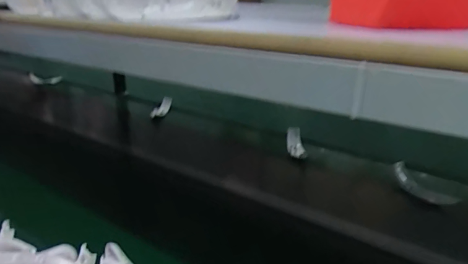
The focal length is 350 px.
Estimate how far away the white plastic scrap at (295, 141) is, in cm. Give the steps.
Opposite edges: (290, 127), (298, 158)
Real size ≈ 11.3 cm
Apparent size = √((298 − 290)² + (158 − 127)²) = 32 px
Depth = focal length × real size / apparent size = 350 × 11.3 / 32 = 123.6 cm
